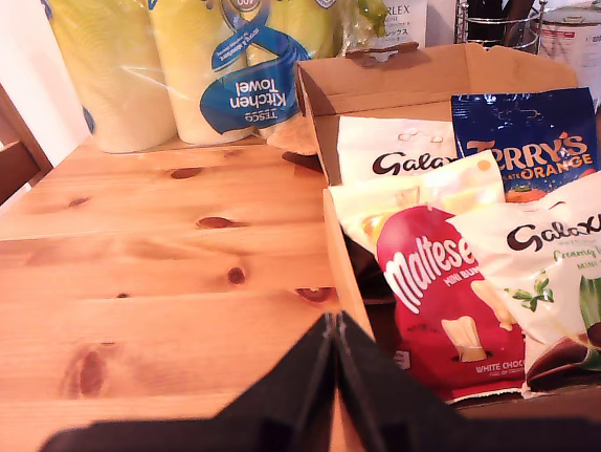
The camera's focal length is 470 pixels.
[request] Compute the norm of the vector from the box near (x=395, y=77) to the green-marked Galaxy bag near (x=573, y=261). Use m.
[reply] 0.312
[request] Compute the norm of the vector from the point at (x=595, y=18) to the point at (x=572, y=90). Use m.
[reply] 0.270
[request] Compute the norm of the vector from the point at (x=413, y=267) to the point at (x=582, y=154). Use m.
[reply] 0.159
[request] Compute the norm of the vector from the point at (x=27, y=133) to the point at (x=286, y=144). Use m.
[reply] 0.356
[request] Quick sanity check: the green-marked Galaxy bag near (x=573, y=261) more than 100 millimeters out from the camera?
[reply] yes
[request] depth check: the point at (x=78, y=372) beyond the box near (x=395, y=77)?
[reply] no
